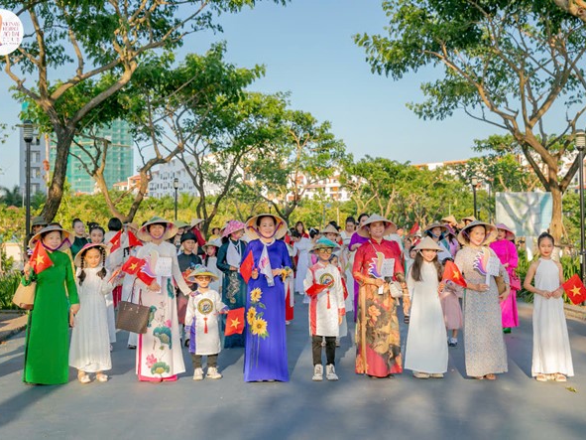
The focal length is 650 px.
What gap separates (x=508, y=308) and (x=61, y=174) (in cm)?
943

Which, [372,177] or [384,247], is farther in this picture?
[372,177]

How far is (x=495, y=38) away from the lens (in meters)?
17.2

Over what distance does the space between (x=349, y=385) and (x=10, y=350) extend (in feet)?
17.9

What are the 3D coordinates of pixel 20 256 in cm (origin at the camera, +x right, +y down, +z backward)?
(-1183, 159, -2836)

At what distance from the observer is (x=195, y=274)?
773 centimetres

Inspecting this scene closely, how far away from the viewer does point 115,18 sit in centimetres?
1404

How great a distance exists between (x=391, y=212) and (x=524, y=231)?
3620 cm

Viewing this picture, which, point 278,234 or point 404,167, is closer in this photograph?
point 278,234

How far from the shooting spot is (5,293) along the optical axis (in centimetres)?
1424

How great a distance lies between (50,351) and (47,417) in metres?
1.46

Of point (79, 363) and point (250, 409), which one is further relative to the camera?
point (79, 363)

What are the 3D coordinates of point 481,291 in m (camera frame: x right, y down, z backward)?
(2.21, 0.84, -7.59)

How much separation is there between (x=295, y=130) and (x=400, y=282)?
29471 mm

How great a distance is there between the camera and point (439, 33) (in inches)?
668

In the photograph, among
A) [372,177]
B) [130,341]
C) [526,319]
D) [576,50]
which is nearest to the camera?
[130,341]

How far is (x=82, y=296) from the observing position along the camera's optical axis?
25.7ft

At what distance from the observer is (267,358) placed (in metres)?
7.48

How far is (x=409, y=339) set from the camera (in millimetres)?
7771

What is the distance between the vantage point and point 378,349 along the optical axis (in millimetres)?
7502

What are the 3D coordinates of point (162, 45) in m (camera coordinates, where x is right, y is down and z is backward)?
(-3.19, -4.26, -15.90)

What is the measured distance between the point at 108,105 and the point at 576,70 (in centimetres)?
1367

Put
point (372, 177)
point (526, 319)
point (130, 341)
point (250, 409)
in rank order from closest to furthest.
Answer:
point (250, 409), point (130, 341), point (526, 319), point (372, 177)
